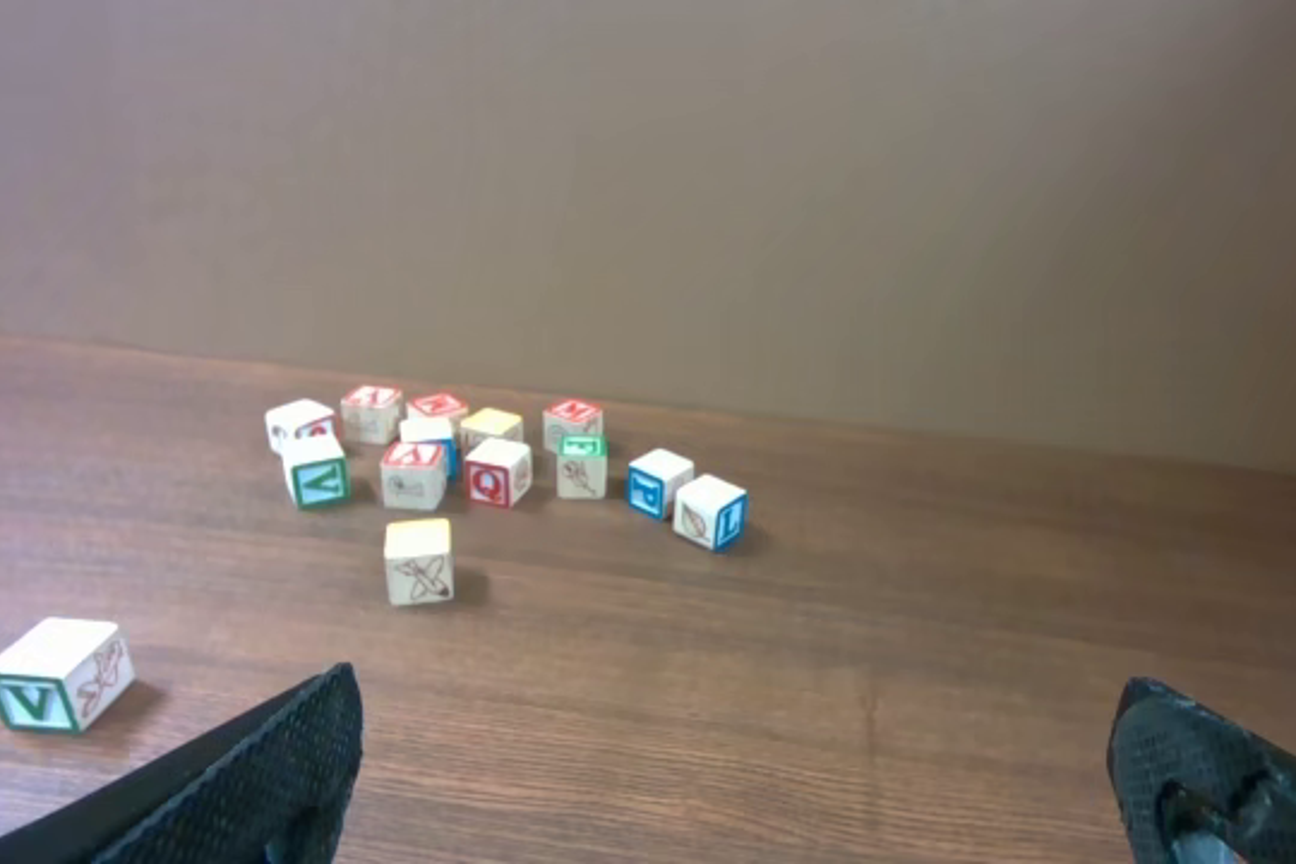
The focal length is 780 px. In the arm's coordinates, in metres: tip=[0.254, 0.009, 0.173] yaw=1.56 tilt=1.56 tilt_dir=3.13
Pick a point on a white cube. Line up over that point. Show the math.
White cube: at (63, 673)
Where the gripper would land: below the picture
Gap right in the picture ~ -0.236 m
Gap up in the picture ~ 0.148 m
Picture right, in the arm's axes = (cos(yaw), sin(yaw)) = (cos(1.56), sin(1.56)) = (0.011, 1.000)
Picture up, in the arm's axes = (-sin(yaw), cos(yaw)) = (-1.000, 0.011)
Move = gap right * picture right + gap up * picture up = -0.236 * (0.011, 1.000) + 0.148 * (-1.000, 0.011) = (-0.151, -0.234) m
New position = tip + move = (0.254, 0.009) + (-0.151, -0.234) = (0.103, -0.225) m
Length of the move = sqrt((-0.151)**2 + (-0.234)**2) = 0.278 m
Lined up before the move (within 0.02 m)? 0.278 >= 0.02, so no
